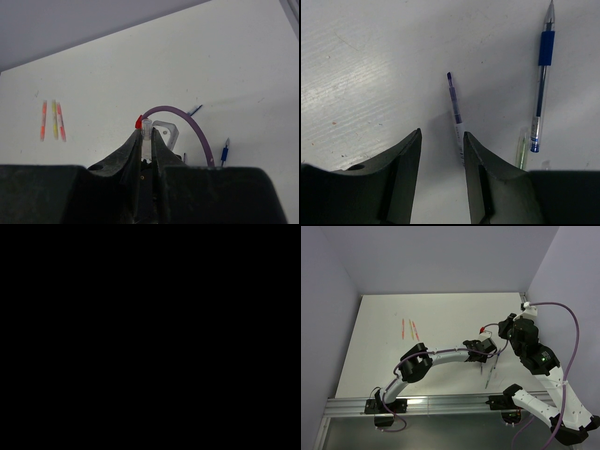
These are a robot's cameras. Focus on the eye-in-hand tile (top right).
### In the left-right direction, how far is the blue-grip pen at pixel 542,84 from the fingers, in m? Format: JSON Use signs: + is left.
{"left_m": -0.091}

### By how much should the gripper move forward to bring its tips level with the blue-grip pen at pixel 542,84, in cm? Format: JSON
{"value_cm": 4.9}

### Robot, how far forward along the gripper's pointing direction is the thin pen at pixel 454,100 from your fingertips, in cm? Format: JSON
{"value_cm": 3.4}

